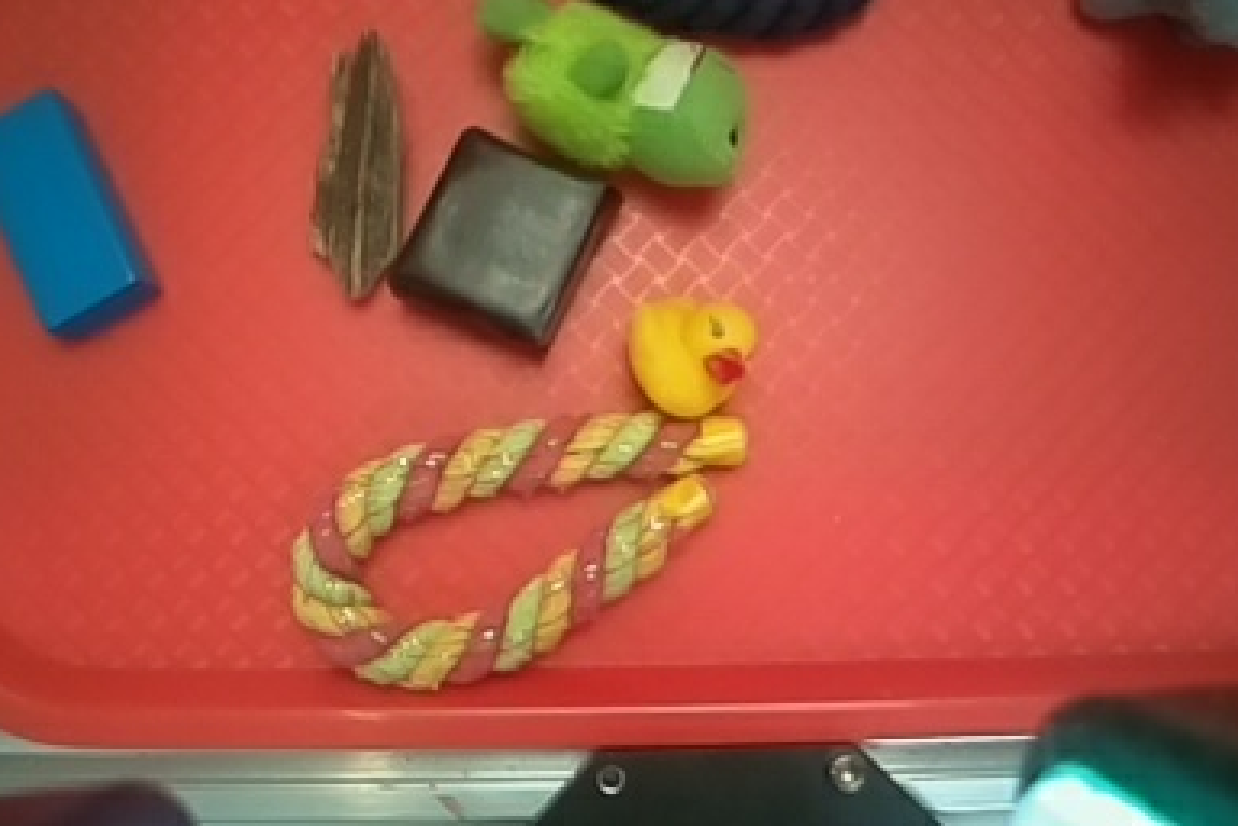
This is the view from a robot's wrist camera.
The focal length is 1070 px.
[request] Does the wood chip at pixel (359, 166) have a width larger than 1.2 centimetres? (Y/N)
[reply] Y
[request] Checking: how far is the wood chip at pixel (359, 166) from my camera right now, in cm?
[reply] about 27.8 centimetres
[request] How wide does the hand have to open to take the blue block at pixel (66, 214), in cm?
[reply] about 3.2 centimetres
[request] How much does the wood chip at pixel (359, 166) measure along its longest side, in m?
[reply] about 0.069 metres
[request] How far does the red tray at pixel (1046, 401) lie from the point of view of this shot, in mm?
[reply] about 281 millimetres
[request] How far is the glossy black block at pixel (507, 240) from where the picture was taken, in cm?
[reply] about 26.4 centimetres
